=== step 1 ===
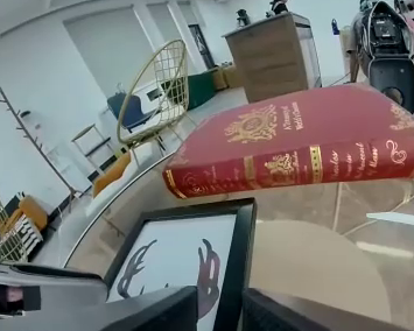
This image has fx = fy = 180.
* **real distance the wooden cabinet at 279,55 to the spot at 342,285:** 1.23m
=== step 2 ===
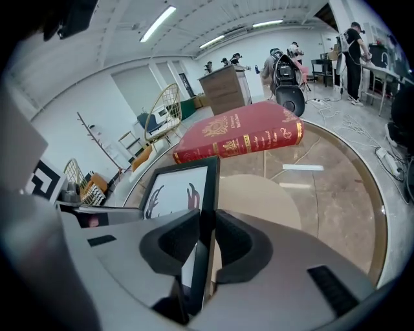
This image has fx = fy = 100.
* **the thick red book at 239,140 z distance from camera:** 0.17m
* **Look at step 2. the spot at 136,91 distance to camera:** 2.29m
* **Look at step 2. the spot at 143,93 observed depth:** 2.52m
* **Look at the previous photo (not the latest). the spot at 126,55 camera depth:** 3.15m
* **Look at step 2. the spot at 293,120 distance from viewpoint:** 0.13m
